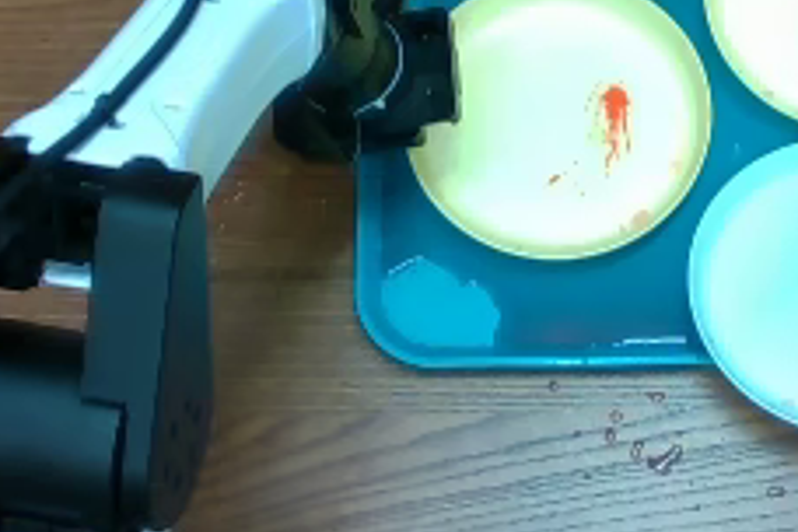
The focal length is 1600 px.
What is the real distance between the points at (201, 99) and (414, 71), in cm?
29.4
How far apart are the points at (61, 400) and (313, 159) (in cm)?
36.7
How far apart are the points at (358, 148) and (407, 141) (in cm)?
2.7
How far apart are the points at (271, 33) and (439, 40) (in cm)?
23.2
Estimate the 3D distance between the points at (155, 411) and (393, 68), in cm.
34.6
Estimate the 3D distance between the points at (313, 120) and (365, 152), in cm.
3.4
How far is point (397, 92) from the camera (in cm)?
83.8
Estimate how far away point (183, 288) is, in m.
0.513
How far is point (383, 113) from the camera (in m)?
0.843
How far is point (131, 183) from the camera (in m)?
0.508
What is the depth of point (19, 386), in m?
0.518
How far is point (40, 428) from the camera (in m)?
0.514
